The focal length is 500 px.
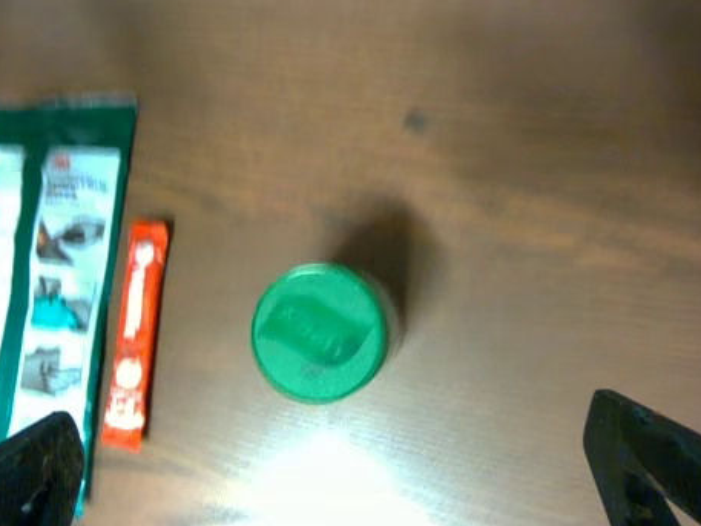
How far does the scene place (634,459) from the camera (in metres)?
0.08

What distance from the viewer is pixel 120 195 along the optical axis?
354 millimetres

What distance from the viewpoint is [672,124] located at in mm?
292

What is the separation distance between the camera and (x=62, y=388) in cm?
33.8

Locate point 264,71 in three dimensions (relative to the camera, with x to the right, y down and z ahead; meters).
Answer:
(-0.061, -0.135, 0.345)

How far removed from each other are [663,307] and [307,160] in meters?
0.23

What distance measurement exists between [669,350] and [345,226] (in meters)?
0.20

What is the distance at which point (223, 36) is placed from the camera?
1.163ft

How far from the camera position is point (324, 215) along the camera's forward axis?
12.88 inches

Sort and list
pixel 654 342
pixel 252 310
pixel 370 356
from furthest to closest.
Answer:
pixel 252 310, pixel 654 342, pixel 370 356

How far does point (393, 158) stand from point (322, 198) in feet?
0.17

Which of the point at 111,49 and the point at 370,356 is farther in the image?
the point at 111,49

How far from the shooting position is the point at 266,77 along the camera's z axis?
0.34m

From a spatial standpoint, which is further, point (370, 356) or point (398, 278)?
point (398, 278)

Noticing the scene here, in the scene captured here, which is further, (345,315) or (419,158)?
(419,158)

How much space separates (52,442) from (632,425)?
0.311 ft

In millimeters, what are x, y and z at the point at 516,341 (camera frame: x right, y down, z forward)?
(97, 46, 297)

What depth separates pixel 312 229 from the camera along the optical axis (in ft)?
1.08

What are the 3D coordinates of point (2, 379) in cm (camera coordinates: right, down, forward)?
(-25.7, 8.6, 34.9)

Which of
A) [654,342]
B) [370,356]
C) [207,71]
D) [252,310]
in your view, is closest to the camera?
[370,356]

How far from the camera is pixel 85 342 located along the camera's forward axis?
340 millimetres

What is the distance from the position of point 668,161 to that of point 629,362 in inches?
4.55

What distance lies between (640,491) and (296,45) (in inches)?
13.13
